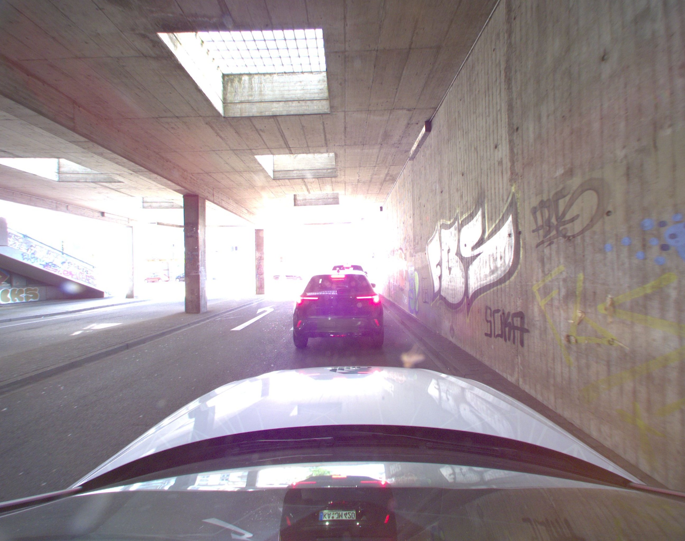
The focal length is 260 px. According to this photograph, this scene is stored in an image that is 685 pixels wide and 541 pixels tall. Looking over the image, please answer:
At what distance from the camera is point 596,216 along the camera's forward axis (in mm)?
2106

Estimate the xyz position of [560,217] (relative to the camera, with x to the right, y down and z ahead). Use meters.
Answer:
(2.04, -0.49, 2.45)

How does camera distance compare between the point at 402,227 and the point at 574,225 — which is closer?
the point at 574,225

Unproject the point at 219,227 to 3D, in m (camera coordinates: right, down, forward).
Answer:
(-9.00, -2.89, 18.06)

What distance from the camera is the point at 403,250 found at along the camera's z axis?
9.13m

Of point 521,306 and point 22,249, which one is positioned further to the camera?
point 22,249

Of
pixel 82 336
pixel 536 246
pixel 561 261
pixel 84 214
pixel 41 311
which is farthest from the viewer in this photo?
pixel 84 214

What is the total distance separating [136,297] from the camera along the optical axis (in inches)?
633

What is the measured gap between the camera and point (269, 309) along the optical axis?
33.3ft

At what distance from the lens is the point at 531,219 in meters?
2.82

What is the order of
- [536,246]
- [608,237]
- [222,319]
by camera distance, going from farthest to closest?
[222,319] → [536,246] → [608,237]

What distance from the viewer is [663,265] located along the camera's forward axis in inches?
65.8

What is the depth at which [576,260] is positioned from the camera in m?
2.29

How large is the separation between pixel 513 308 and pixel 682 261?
165 centimetres

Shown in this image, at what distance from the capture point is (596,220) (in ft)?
6.85

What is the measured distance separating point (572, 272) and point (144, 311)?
13.0 metres

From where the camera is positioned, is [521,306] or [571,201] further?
[521,306]

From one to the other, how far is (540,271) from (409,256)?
17.9 ft

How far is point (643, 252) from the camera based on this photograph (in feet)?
5.83

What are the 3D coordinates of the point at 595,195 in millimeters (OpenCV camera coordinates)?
(2042, -596, 2109)

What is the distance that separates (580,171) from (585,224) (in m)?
0.47

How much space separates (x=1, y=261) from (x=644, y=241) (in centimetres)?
2081

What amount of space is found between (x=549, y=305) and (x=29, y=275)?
21.4 metres
